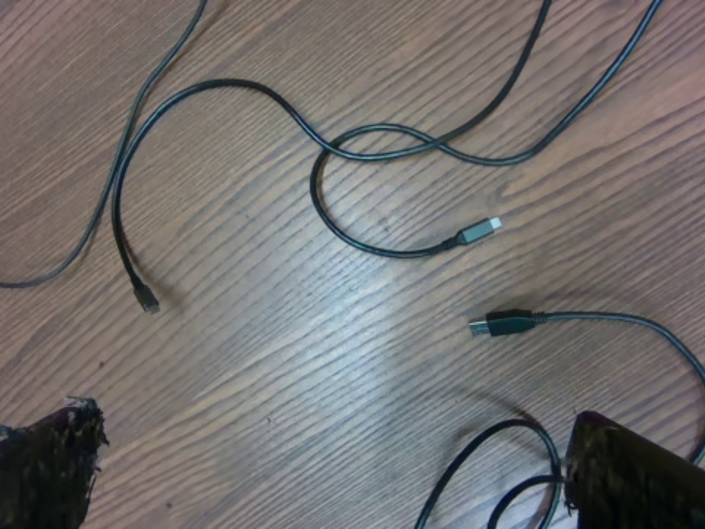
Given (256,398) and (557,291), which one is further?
(256,398)

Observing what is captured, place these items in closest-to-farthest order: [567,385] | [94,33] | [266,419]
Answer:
[567,385] < [266,419] < [94,33]

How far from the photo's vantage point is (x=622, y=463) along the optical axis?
3.18 inches

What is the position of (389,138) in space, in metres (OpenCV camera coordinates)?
(0.027, -0.090, 0.344)

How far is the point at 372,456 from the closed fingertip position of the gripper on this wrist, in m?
0.261

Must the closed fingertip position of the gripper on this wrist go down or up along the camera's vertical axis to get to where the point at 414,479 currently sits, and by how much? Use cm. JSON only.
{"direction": "down", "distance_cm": 11.4}

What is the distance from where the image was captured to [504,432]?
0.324 m

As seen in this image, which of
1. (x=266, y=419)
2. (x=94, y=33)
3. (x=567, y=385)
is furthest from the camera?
(x=94, y=33)

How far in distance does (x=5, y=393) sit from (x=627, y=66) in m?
0.533

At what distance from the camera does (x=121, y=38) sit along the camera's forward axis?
15.01 inches

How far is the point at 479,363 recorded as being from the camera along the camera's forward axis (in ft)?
1.076

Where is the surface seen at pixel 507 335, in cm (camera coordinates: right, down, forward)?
(10.5, 4.8, 32.6)

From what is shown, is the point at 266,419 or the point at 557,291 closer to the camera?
the point at 557,291

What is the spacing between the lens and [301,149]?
0.354 m

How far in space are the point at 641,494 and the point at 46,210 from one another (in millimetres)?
437

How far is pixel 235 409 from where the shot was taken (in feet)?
1.155

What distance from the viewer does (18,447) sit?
71mm

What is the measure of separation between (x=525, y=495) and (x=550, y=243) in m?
0.170

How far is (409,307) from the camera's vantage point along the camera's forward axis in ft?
1.105

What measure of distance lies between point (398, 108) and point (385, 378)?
19.4 centimetres

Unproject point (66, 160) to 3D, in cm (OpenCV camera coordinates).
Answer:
(-23.6, -8.5, 38.3)

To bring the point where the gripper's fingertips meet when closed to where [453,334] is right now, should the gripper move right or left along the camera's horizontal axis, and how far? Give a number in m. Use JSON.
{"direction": "right", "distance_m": 0.072}

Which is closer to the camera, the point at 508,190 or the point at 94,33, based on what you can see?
the point at 508,190

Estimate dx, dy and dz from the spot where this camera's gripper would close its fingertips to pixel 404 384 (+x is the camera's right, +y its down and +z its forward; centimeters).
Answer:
(3.9, 4.9, 24.0)

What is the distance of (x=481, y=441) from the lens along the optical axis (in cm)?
32.5

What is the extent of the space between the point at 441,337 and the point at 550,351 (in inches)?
2.83

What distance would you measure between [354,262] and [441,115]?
0.121 metres
